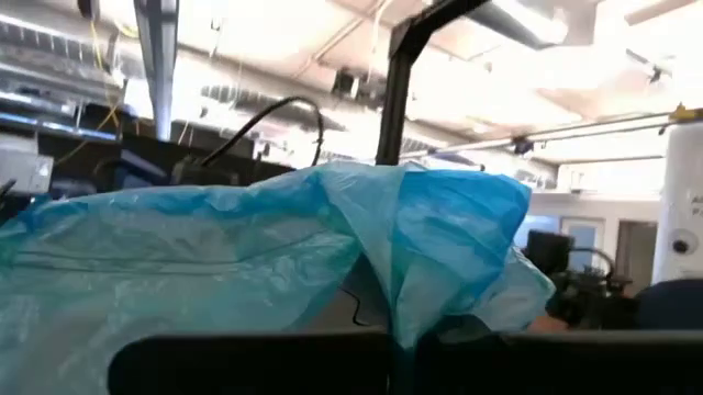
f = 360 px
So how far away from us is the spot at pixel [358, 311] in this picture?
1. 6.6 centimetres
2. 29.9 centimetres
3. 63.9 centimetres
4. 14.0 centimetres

1.

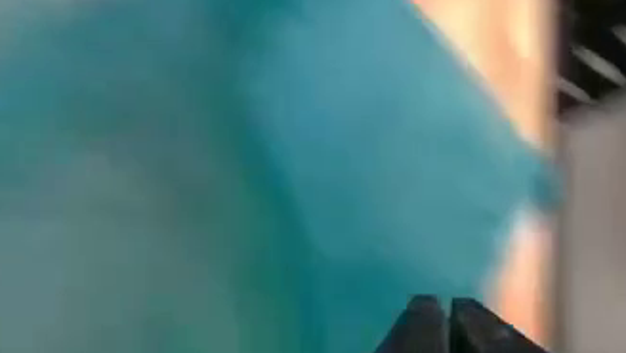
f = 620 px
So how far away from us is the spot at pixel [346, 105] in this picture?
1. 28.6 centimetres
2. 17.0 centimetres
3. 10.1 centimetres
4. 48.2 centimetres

1.

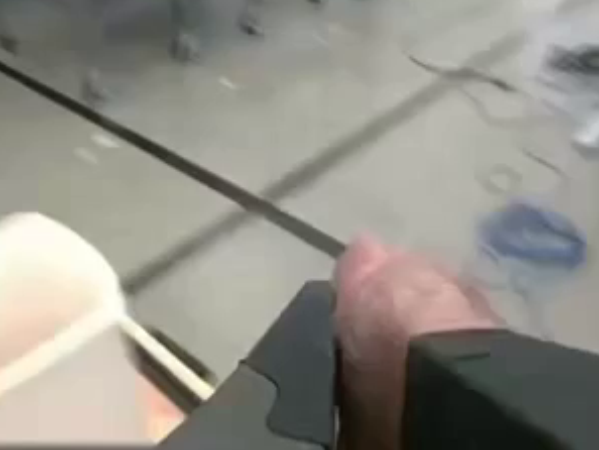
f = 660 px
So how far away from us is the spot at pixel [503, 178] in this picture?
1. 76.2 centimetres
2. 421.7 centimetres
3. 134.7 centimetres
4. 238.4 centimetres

4.

